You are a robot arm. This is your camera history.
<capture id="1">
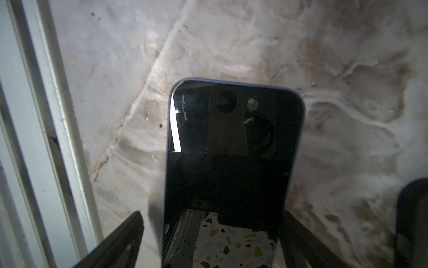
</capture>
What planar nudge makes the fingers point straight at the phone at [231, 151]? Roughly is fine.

Right by 1 cm, up by 4 cm

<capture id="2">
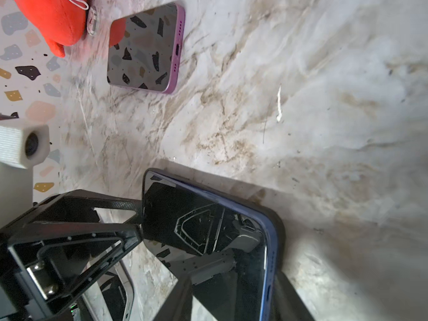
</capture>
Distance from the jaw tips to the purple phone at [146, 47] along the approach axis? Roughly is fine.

About 17 cm

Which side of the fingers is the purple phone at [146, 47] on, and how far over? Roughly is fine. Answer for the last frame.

Left by 8 cm

